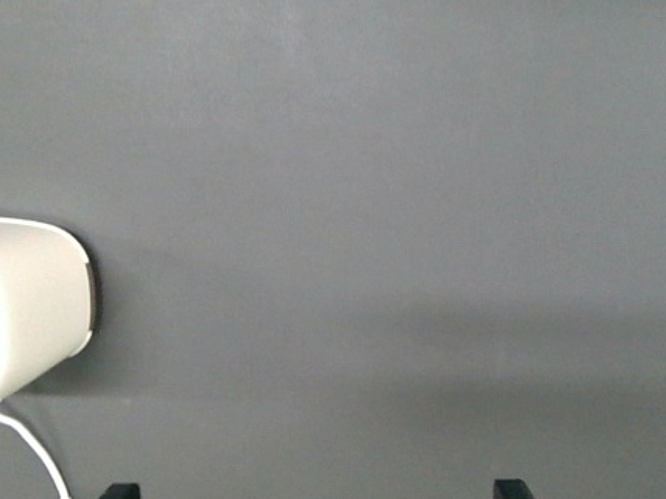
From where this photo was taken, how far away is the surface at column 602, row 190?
It's roughly 54.5 cm from the lens.
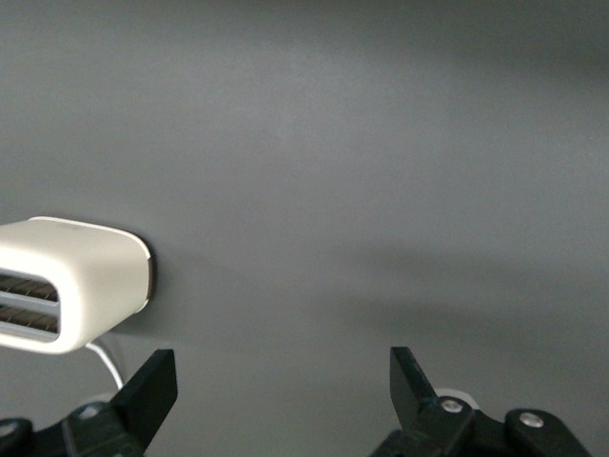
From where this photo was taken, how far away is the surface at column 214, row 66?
It's roughly 50.8 cm from the lens.
